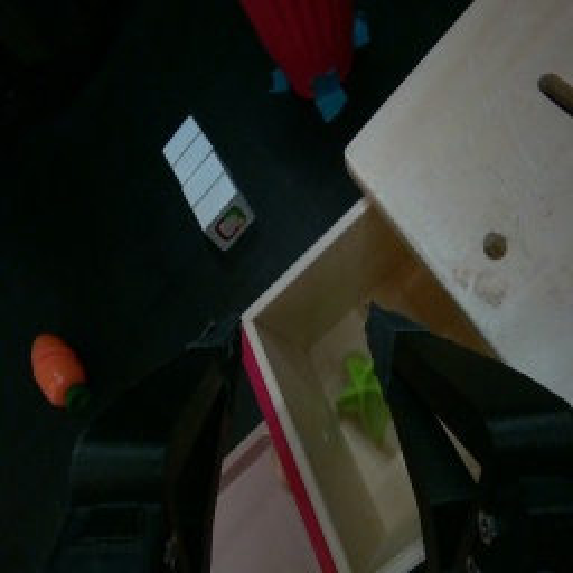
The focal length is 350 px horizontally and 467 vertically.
- Estimate how far from the lens the wooden box at <459, 135> is. Round it.
- 15 cm.
- If you measured from the camera, would the surface at <377, 95> or the surface at <209, 30> be closer?
- The surface at <377, 95>.
- depth check: the surface at <1, 421> beyond the surface at <386, 81>? Return a boolean.
- True
